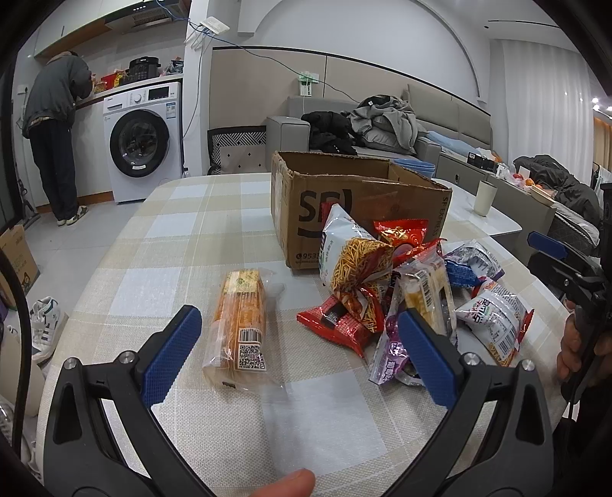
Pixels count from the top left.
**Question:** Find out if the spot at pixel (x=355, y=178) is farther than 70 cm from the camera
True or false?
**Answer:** false

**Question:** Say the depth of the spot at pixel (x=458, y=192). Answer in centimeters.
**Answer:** It's about 141.4 cm away.

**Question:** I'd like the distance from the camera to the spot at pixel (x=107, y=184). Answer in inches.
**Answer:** 81.2 in, roughly.

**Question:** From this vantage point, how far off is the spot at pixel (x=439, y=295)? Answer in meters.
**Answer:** Around 0.195 m.

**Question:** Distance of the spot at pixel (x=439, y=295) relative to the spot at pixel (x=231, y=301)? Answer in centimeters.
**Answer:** Roughly 21.6 cm in a straight line.

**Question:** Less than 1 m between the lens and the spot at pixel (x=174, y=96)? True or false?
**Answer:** false

